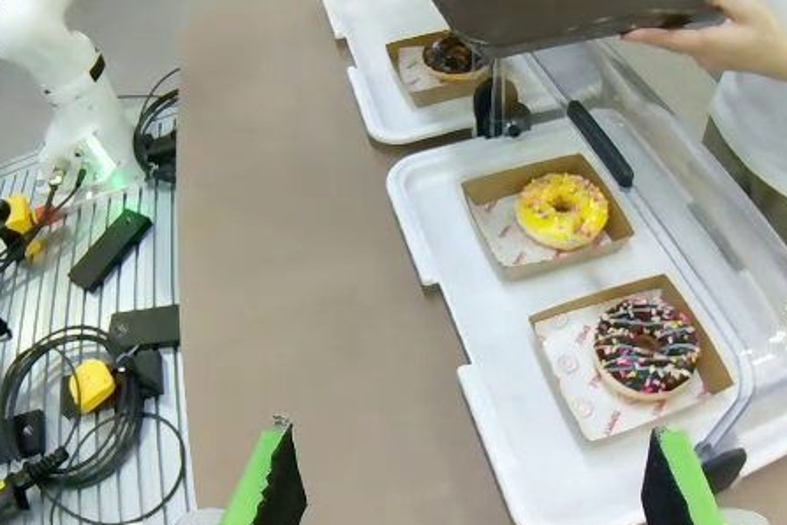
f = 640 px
Input: Grasp planning: width of the yellow donut seen at (560,208) (cm)?
Output: 9.4 cm
Input: Need the farther of the brown paper box seen at (483,191) and the white tray seen at (569,487) from the camera.
Output: the brown paper box
